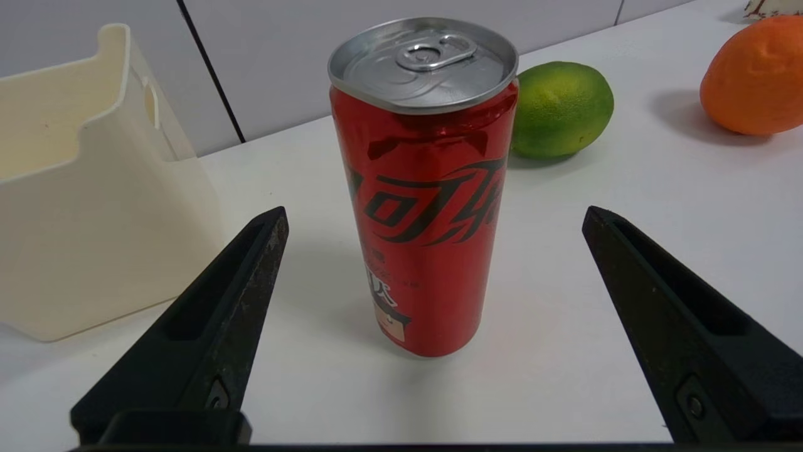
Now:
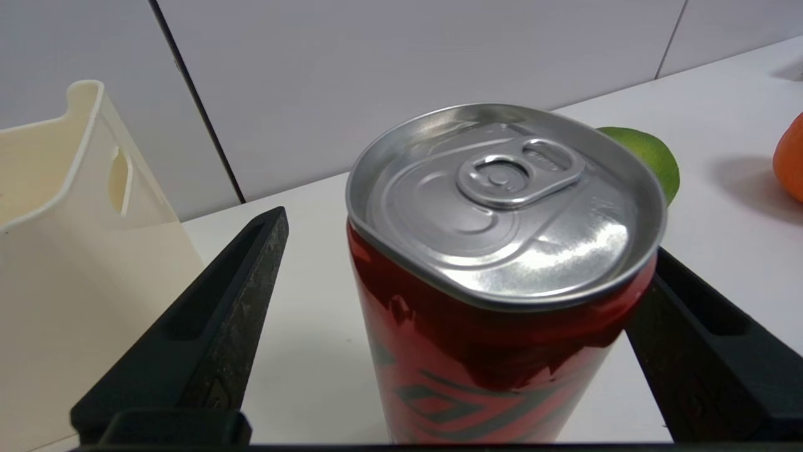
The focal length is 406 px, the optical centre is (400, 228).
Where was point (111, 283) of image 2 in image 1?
[155, 178]
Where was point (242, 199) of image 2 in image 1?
[242, 139]
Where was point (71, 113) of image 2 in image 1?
[101, 53]
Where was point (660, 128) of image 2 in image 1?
[613, 68]
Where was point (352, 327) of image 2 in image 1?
[342, 233]
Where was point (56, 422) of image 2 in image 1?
[112, 303]
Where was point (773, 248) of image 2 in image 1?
[690, 162]
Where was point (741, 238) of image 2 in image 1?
[666, 156]
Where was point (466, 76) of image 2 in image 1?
hidden
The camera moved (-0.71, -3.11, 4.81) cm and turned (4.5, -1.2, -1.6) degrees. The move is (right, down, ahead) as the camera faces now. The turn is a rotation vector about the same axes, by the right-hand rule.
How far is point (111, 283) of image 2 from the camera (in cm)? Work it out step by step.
In image 1: (155, 178)
Lens distortion: small
With the camera's turn undone = (155, 178) rotated by (-4.5, 1.2, 1.6) degrees = (169, 204)
Shift in y = 204 - 283 = -79 px
Pixels from centre = 204 - 228 = -24 px
Depth = (focal length · move down - pixels from centre · move ahead) / shift = (406 · (-3.11) - (-24) · 4.81) / (-79) = (-1262.66 - (-115.44)) / (-79) = -1147.22 / (-79) = 14.5 cm
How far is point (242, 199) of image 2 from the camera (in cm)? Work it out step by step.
In image 1: (242, 139)
Lens distortion: small
With the camera's turn undone = (242, 139) rotated by (-4.5, 1.2, 1.6) degrees = (256, 168)
Shift in y = 168 - 199 = -31 px
Pixels from centre = 168 - 228 = -60 px
Depth = (focal length · move down - pixels from centre · move ahead) / shift = (406 · (-3.11) - (-60) · 4.81) / (-31) = (-1262.66 - (-288.6)) / (-31) = -974.06 / (-31) = 31.4 cm
